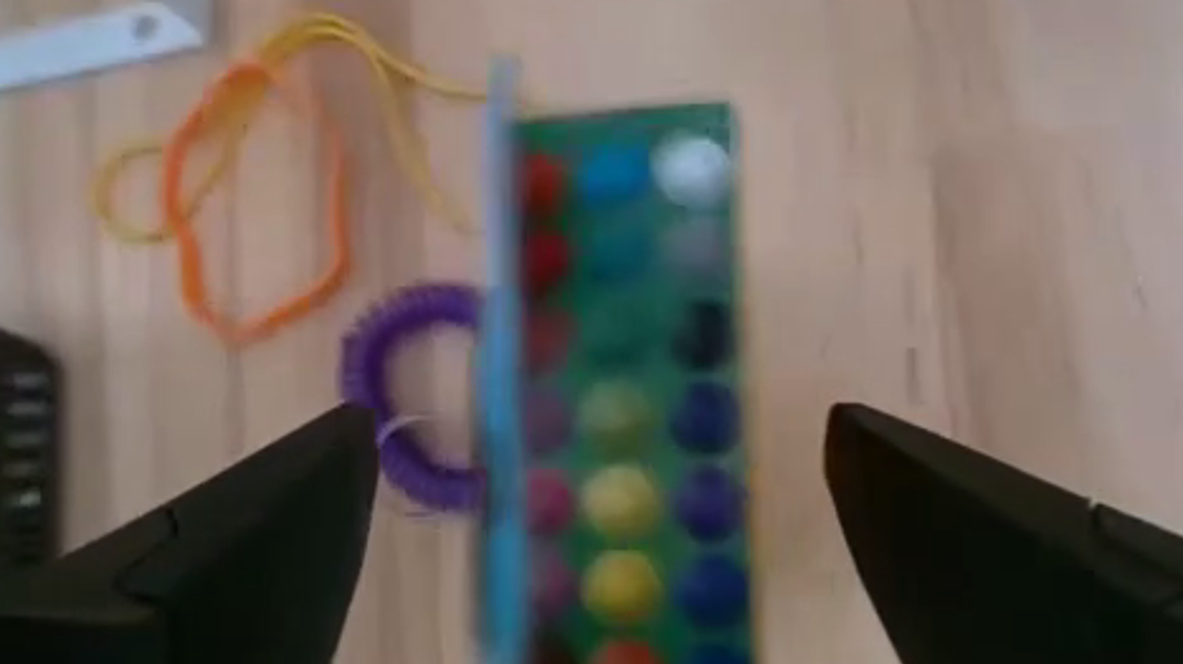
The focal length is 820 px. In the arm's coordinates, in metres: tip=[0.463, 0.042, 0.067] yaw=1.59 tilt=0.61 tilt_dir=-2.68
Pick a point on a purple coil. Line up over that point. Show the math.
Purple coil: pixel (429, 307)
Spot straight below the gripper: (609, 446)
Error right in the image: about -0.052 m
Error up in the image: about 0.032 m
Image right, in the arm's axes = (cos(yaw), sin(yaw)) = (cos(1.59), sin(1.59)) = (-0.019, 1.000)
Image up, in the arm's axes = (-sin(yaw), cos(yaw)) = (-1.000, -0.019)
Move = error right * image right + error up * image up = -0.052 * (-0.019, 1.000) + 0.032 * (-1.000, -0.019) = (-0.031, -0.053) m
Goal = tip + move = (0.463, 0.042) + (-0.031, -0.053) = (0.432, -0.011) m
Distance to move = sqrt((-0.031)^2 + (-0.053)^2) = 0.061 m
Lined up to begin with (within 0.02 m)? 0.061 >= 0.02, so no
